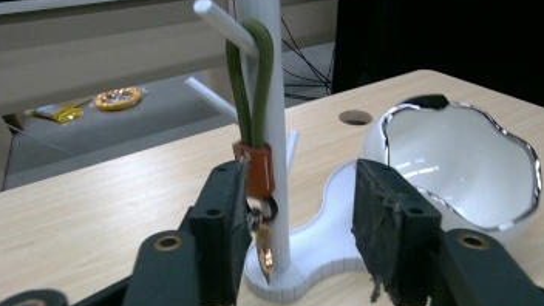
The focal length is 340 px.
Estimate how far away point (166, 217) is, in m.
0.341
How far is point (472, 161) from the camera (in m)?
0.300
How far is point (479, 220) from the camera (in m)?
0.282
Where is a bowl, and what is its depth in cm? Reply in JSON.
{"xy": [467, 163], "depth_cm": 30.3}
